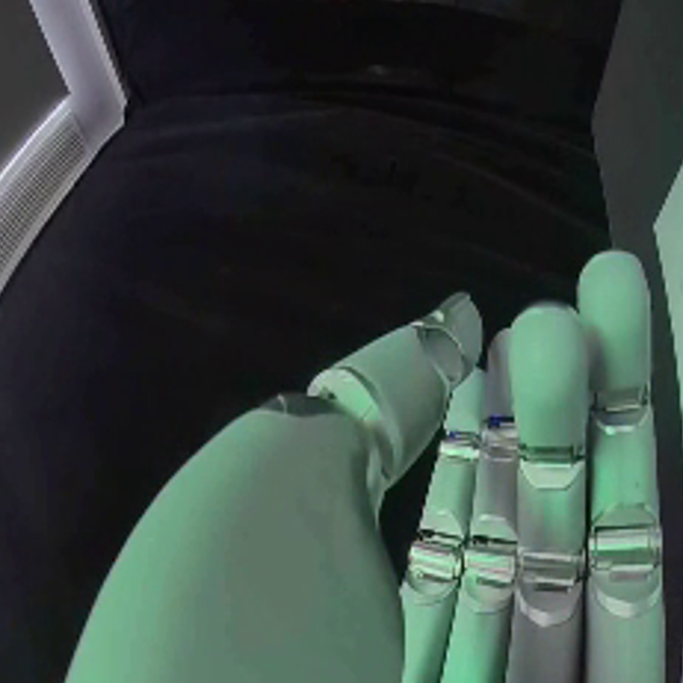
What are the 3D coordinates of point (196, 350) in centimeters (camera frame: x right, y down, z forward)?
(-29.5, 0.6, 80.2)

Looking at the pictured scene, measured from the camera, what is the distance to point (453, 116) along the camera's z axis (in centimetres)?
108.5

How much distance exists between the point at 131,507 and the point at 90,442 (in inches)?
6.99

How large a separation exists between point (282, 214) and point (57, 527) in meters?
0.741

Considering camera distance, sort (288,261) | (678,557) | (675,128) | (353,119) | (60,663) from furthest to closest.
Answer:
(353,119), (288,261), (60,663), (675,128), (678,557)

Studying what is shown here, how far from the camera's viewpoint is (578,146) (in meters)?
1.012

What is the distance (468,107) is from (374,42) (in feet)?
1.025

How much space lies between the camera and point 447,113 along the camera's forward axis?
1.094 meters

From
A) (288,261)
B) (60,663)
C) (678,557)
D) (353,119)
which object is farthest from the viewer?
(353,119)

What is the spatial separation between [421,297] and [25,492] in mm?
919

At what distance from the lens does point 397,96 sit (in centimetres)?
116.2

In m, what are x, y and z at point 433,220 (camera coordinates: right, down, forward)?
(0.201, -0.224, 0.895)

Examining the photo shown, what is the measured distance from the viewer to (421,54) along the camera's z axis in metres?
1.090

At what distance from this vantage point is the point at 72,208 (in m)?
1.183

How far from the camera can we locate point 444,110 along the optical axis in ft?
3.618

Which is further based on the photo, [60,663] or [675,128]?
[60,663]

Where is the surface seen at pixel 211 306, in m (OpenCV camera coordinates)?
(-0.278, -0.068, 0.852)

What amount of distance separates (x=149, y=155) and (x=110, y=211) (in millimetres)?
213

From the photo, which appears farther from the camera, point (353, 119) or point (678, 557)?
point (353, 119)

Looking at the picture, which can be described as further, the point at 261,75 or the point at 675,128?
the point at 261,75

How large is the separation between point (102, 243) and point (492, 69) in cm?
114.7

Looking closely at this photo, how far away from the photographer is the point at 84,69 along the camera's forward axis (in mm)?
1261

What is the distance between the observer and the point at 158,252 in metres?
0.971
